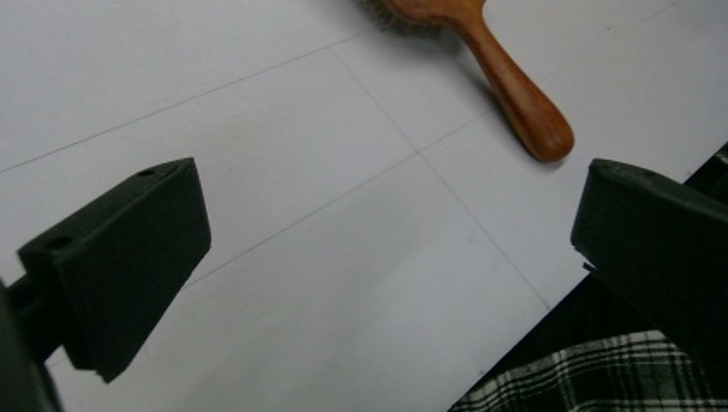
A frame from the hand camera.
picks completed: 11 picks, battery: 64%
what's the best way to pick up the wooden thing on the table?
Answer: grip it around the middle of its smooth handle and keep clear of the bristles.
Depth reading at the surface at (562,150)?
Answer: 21.7 centimetres
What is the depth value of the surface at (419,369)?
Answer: 16.5 centimetres
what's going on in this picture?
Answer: a wooden brush lies on a white surface marked with thin lines, with two dark gripper fingers in front and some plaid fabric in the lower right corner.
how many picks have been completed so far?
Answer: 11 picks
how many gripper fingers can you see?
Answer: two
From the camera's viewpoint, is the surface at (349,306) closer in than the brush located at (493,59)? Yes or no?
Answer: yes
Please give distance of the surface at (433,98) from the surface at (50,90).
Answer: 21.1 centimetres
